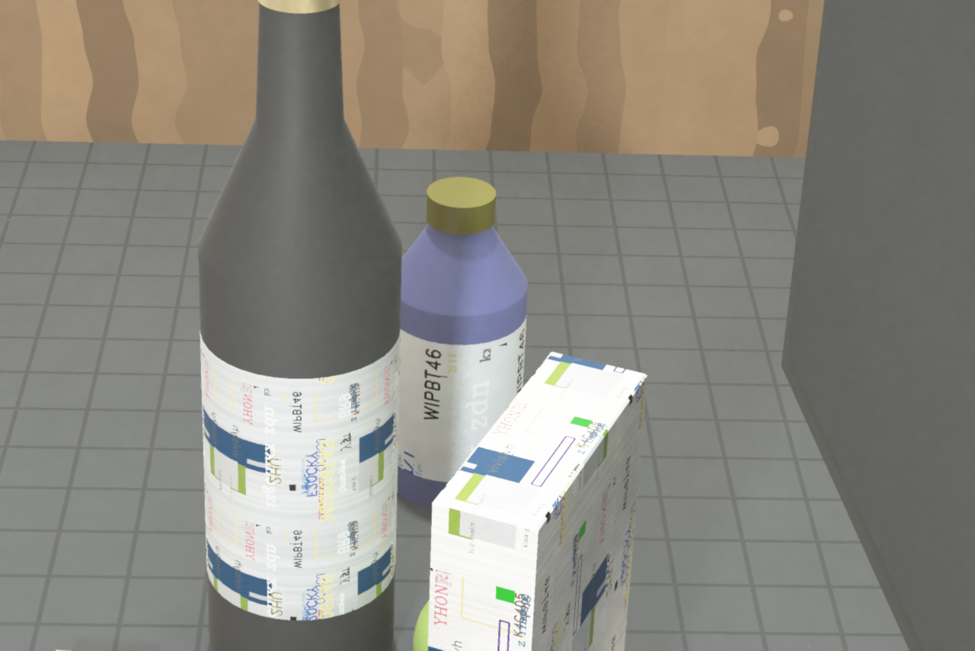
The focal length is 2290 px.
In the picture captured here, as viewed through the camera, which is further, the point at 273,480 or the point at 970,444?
the point at 273,480

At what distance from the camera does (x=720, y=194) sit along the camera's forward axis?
132.3cm

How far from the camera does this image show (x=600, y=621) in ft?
2.579

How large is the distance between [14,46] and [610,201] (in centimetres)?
35.6

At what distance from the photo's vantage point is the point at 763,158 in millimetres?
1368

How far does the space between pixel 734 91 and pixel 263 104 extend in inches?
22.92

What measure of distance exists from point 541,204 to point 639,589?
0.367 m

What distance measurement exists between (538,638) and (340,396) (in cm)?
16.5

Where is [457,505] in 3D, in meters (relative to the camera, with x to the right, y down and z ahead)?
(-0.009, 0.055, 0.698)

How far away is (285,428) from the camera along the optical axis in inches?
33.42

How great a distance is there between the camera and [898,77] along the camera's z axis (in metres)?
0.744

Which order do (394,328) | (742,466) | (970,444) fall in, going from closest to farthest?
(970,444) → (394,328) → (742,466)

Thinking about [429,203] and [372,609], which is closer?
[372,609]

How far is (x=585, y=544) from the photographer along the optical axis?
744mm

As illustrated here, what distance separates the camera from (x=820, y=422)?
84.9cm

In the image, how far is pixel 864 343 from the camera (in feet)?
2.591

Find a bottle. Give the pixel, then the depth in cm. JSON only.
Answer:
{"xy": [455, 336], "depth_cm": 98.8}

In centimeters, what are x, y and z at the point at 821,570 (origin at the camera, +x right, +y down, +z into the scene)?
(14.7, 10.8, 100.3)
